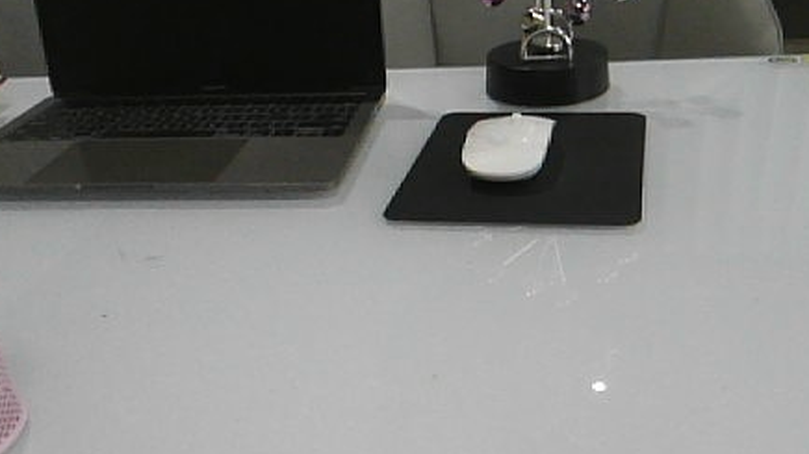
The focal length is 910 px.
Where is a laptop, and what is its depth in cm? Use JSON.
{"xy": [214, 43], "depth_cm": 78.8}
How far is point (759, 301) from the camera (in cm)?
47.5
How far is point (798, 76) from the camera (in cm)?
78.9
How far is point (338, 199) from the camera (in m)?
0.617
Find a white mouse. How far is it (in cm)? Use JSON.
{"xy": [503, 147], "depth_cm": 62.2}
